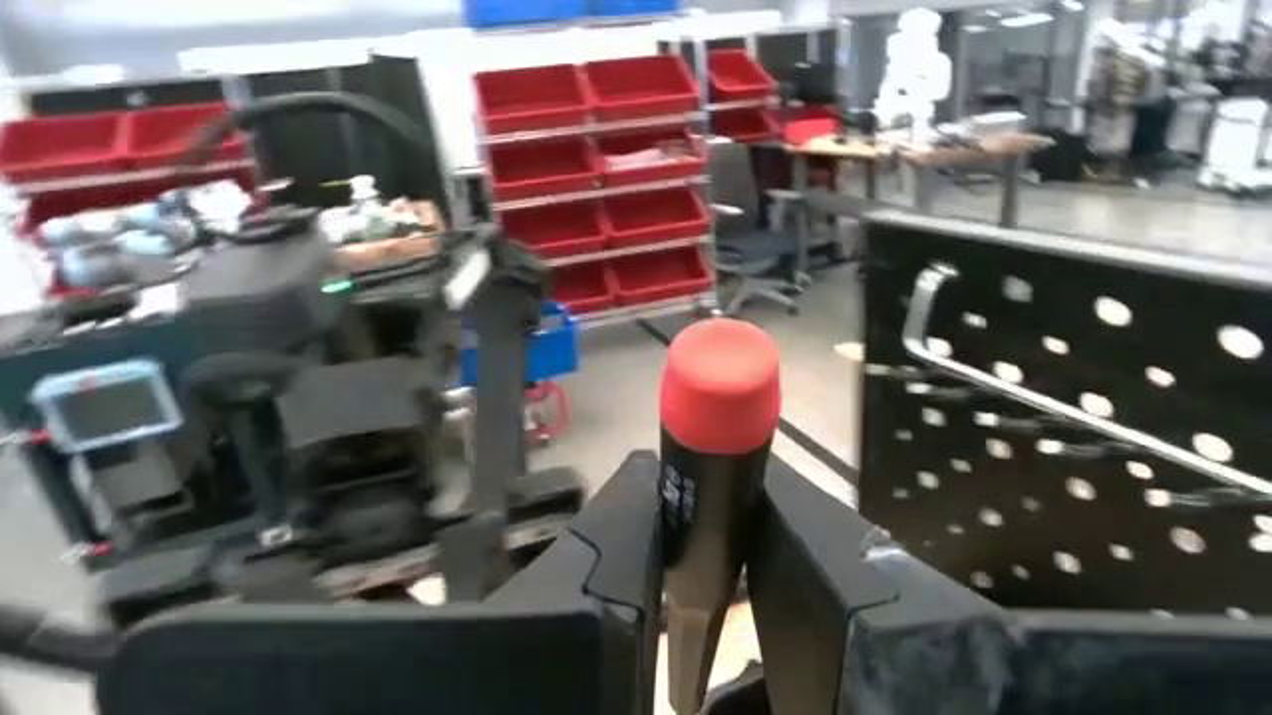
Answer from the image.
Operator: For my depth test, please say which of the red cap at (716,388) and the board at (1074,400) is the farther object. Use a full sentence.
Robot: Checking the red cap at (716,388) against the board at (1074,400), the farther from the camera turns out to be the board.
